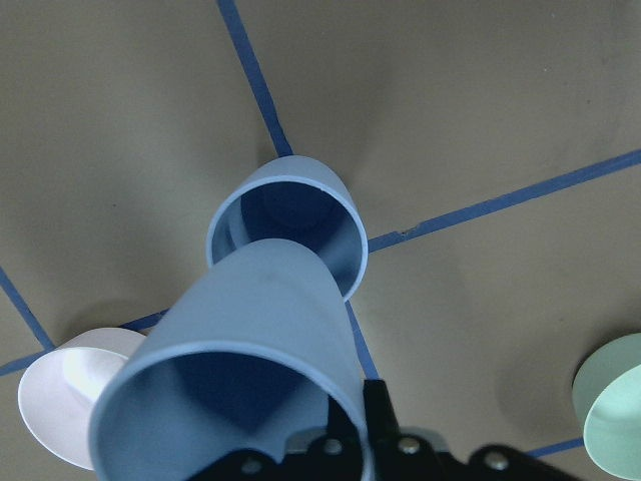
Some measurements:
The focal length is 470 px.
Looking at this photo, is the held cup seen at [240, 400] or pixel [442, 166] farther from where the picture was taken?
pixel [442, 166]
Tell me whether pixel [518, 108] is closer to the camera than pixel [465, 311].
yep
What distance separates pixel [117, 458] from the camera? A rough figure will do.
140 mm
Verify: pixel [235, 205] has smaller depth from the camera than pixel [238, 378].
nope
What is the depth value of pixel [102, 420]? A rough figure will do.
134 mm
